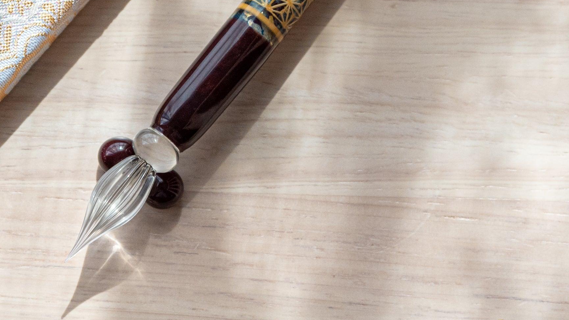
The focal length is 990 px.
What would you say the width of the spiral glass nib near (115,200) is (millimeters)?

12 mm

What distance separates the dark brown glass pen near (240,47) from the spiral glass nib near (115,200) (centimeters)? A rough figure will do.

5 cm

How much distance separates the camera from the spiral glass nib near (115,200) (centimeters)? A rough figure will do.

25 cm

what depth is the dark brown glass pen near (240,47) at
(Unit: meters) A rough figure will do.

0.25 m

